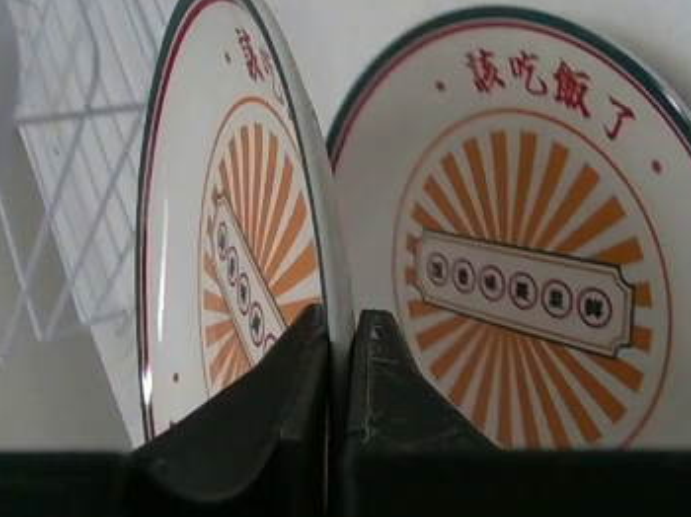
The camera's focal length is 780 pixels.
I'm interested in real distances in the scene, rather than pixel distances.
distance from point [616, 287] to point [688, 208] is roughly 3.4 centimeters
Of point [303, 446] and point [346, 293], the one farther from the camera is point [346, 293].
Along the camera's viewing axis, point [688, 208] is 18.1 centimeters out.
In camera coordinates, point [182, 56] has a depth of 21.8 centimeters.
The distance between the lens and point [401, 395] is 9.8 centimeters.
The distance between the lens and point [342, 375] is 12.9 centimeters.
